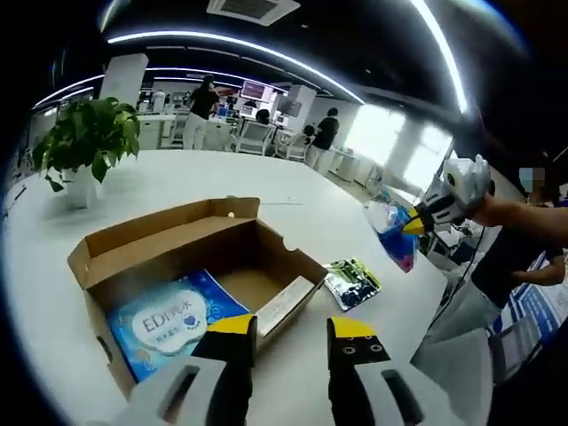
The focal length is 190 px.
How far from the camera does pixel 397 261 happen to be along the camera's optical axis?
306mm

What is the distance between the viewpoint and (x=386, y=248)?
30.1cm

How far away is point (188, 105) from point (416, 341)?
9.947ft

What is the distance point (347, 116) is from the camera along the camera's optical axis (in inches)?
171.23

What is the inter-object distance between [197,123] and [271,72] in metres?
3.623

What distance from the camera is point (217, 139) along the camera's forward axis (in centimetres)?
249.7

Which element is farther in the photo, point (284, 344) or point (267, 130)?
point (267, 130)

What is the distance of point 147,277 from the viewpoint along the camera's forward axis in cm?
17.7

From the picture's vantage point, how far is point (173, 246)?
0.207 m

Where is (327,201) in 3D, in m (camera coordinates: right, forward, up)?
(0.144, 0.768, 0.120)

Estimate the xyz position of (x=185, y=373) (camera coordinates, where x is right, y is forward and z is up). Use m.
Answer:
(-0.036, 0.041, -0.048)

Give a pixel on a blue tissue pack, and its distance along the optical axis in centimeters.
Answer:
(173, 319), 17.7 centimeters

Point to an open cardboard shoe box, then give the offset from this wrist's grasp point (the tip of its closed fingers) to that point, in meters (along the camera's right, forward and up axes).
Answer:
(222, 244), offset (-0.106, 0.150, 0.029)

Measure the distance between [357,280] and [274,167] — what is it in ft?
2.461

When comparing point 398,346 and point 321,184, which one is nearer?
point 398,346

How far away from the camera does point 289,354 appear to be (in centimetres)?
22.5

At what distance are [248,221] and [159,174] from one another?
1.618ft

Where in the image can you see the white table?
(177, 182)

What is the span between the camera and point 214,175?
63.9 cm

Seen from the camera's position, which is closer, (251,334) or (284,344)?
(251,334)

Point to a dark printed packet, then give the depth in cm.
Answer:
(352,282), 39.2 cm

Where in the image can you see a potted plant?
(89,142)
